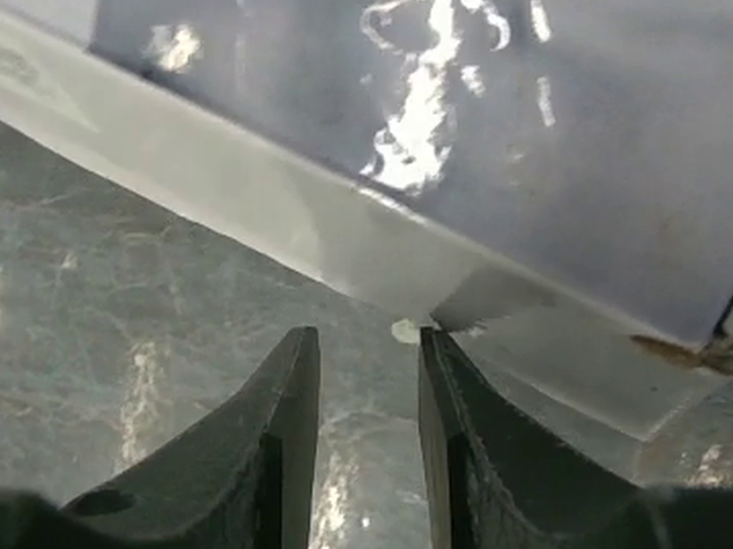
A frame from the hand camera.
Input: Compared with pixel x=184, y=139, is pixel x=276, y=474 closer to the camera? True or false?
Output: true
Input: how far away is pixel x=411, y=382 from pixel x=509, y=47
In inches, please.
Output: 4.0in
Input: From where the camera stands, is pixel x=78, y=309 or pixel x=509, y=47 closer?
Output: pixel x=509, y=47
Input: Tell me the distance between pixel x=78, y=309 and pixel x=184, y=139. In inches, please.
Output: 4.6in
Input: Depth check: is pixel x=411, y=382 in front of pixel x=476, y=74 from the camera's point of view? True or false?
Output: false
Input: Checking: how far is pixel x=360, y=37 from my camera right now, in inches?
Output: 3.6in
